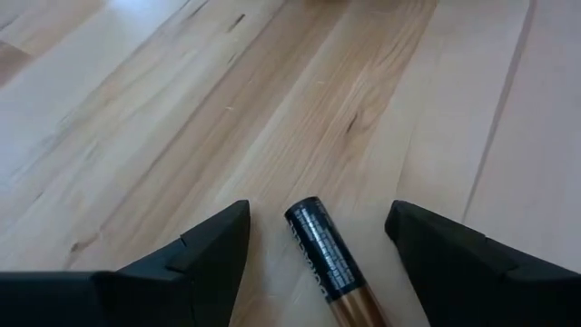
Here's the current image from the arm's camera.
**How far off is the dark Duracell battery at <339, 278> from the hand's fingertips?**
Approx. 3 cm.

